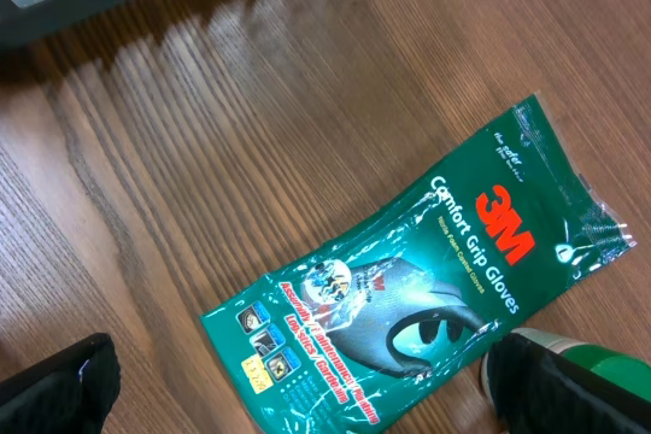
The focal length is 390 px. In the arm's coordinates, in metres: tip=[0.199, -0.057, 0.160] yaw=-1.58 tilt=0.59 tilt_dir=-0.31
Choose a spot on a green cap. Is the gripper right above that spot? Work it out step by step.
Green cap: pixel (616, 367)
Spot straight below the gripper: (257, 294)
Error right in the image ≈ 0.193 m
Error up in the image ≈ -0.036 m
Image right, in the arm's axes = (cos(yaw), sin(yaw)) = (cos(-1.58), sin(-1.58)) = (-0.009, -1.000)
Image up, in the arm's axes = (-sin(yaw), cos(yaw)) = (1.000, -0.009)
Move = error right × image right + error up × image up = 0.193 × (-0.009, -1.000) + (-0.036) × (1.000, -0.009) = (-0.038, -0.193) m
Goal = tip + move = (0.199, -0.057) + (-0.038, -0.193) = (0.161, -0.250) m
Distance to move = √((-0.038)² + (-0.193)²) = 0.197 m
Lined up (within 0.02 m)? 0.197 ≥ 0.02, so no
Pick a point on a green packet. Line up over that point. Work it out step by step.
Green packet: pixel (353, 329)
Spot straight below the gripper: (257, 294)
Error right in the image ≈ 0.063 m
Error up in the image ≈ -0.023 m
Image right, in the arm's axes = (cos(yaw), sin(yaw)) = (cos(-1.58), sin(-1.58)) = (-0.009, -1.000)
Image up, in the arm's axes = (-sin(yaw), cos(yaw)) = (1.000, -0.009)
Move = error right × image right + error up × image up = 0.063 × (-0.009, -1.000) + (-0.023) × (1.000, -0.009) = (-0.024, -0.063) m
Goal = tip + move = (0.199, -0.057) + (-0.024, -0.063) = (0.175, -0.120) m
Distance to move = √((-0.024)² + (-0.063)²) = 0.067 m
Lined up before moving (within 0.02 m)? 0.067 ≥ 0.02, so no
